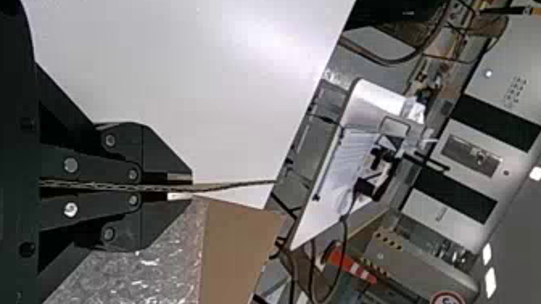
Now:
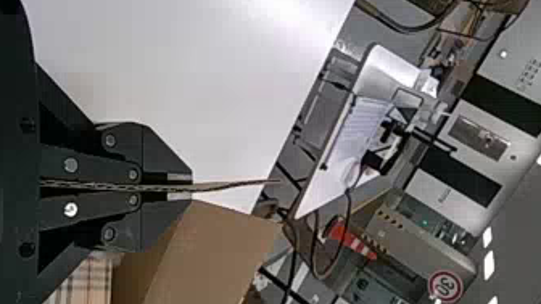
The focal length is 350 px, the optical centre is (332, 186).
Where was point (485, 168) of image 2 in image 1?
[479, 184]
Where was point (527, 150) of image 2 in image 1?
[519, 165]
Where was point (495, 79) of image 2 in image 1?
[482, 98]
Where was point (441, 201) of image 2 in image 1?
[439, 220]
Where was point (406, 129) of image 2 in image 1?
[396, 155]
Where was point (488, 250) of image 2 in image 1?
[489, 267]
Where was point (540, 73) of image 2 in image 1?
[525, 90]
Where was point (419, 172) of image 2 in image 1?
[414, 192]
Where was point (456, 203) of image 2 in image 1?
[453, 221]
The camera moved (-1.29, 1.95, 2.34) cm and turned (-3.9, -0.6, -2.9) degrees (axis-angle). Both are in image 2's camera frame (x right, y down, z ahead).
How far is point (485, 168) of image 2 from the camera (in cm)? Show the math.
Match in image 1: (479, 184)
Lens distortion: small
Without the rotation = (479, 184) rotated by (3.9, 0.6, 2.9) degrees = (484, 168)
Disparity in x = 484 - 485 = -1 px, too small to triangulate
Estimated depth ≈ 900.6 cm
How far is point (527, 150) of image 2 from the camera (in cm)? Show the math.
Match in image 1: (519, 165)
Lens distortion: small
Without the rotation = (519, 165) rotated by (3.9, 0.6, 2.9) degrees = (526, 150)
Disparity in x = 526 - 527 = -1 px, too small to triangulate
Estimated depth ≈ 859.6 cm
